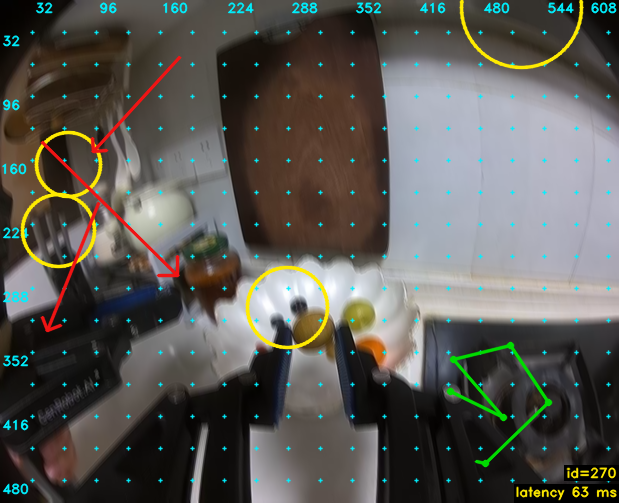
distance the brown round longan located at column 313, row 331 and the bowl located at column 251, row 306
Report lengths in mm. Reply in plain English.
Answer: roughly 290 millimetres
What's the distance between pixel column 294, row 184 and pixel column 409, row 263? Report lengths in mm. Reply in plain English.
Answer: About 232 millimetres.
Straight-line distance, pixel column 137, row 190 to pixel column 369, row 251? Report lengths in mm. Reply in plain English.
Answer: About 661 millimetres, straight-line.
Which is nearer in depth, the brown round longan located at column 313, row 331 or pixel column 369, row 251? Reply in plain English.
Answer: The brown round longan located at column 313, row 331, I think.
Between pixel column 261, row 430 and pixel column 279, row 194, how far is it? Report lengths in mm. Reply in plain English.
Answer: Around 341 millimetres.
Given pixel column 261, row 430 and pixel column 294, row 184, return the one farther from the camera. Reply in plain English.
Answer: Pixel column 294, row 184 is further.
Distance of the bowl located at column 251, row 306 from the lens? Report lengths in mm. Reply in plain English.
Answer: Maybe 383 millimetres.
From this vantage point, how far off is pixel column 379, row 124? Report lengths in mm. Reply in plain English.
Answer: Approximately 264 millimetres.
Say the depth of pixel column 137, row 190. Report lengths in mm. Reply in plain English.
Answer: Approximately 541 millimetres.
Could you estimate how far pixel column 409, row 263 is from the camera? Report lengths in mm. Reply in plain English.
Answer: About 387 millimetres from the camera.
